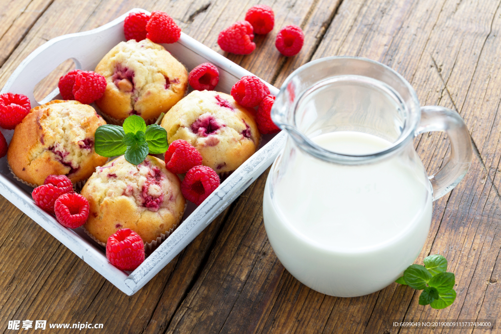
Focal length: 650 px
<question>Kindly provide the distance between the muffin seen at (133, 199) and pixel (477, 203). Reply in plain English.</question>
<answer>The distance is about 9.6 in.</answer>
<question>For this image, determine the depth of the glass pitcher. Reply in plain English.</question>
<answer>I'd say 14.1 in.</answer>
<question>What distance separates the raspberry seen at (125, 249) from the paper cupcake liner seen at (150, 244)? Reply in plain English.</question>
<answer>About 1.6 in.</answer>
